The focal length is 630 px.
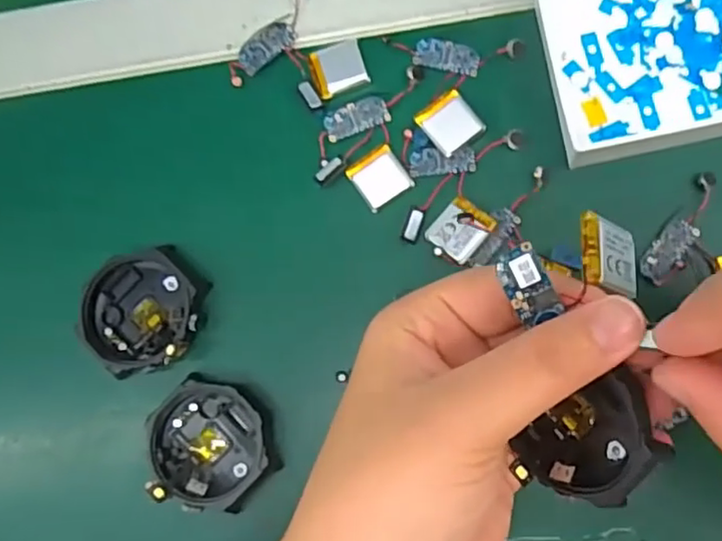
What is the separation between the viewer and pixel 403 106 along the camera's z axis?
27.6 centimetres

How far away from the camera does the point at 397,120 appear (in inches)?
10.88

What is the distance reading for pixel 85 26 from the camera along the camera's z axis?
75.7cm

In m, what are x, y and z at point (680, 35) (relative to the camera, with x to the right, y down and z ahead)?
(0.132, -0.097, 0.245)

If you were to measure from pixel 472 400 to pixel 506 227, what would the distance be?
12.2 centimetres

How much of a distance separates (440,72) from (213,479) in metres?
0.20

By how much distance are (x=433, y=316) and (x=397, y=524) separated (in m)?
0.06

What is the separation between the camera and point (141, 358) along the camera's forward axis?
282 mm

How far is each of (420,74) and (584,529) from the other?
0.20 m

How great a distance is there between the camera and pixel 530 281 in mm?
163

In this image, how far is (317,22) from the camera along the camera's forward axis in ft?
0.95

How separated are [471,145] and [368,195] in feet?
0.16

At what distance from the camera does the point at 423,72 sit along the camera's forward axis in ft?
0.91

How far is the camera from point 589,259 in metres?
0.17

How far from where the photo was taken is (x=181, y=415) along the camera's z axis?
0.906ft

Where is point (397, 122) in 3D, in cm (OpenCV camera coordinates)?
(1.8, -6.3, 27.6)

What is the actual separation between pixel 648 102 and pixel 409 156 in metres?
0.10

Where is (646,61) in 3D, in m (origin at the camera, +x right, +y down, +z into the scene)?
(0.120, -0.087, 0.249)
